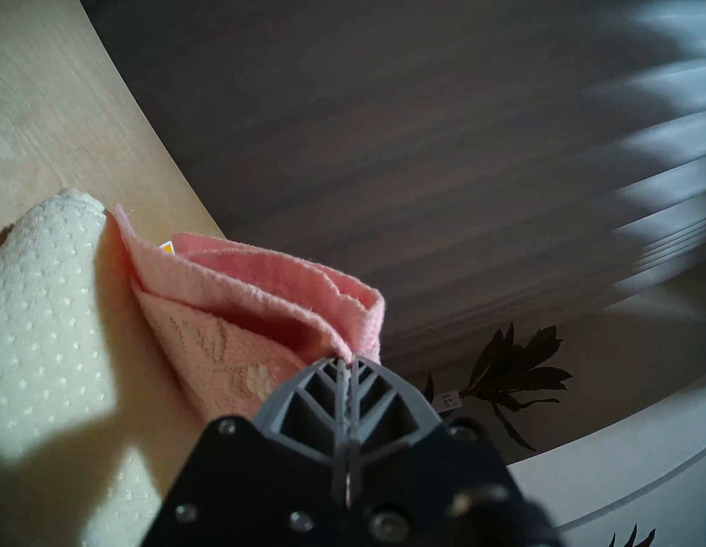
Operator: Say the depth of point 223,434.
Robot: 7.4 centimetres
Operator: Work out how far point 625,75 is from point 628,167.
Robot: 37.1 centimetres
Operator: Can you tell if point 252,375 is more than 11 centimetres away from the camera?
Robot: yes
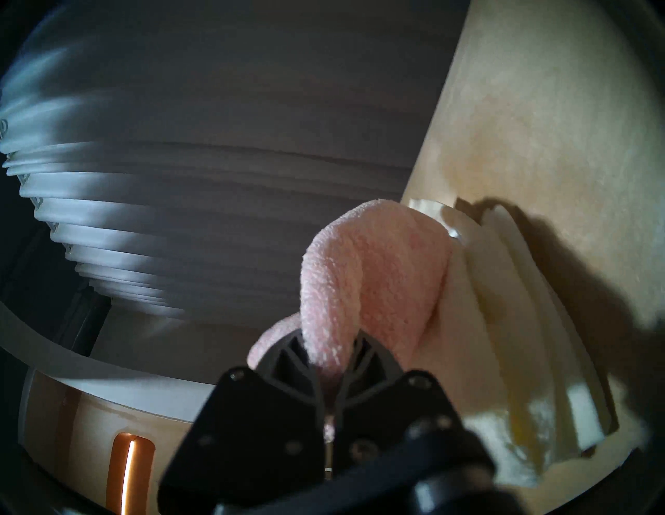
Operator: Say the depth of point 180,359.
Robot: 210.6 centimetres
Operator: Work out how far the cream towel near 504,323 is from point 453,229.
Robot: 8.4 centimetres
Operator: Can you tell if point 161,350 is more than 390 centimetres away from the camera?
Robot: no
